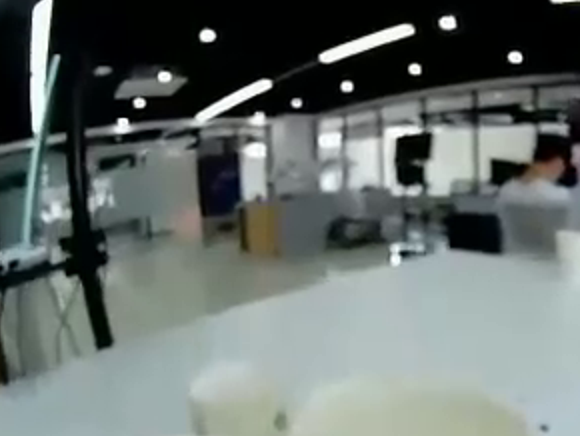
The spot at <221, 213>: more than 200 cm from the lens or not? Yes.
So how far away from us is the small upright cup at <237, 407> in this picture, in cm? 20.0
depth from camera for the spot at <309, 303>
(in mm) 658
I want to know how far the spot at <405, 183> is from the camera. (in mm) 4614
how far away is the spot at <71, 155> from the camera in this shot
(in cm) 63.0
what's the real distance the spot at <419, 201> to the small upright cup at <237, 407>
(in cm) 510.0
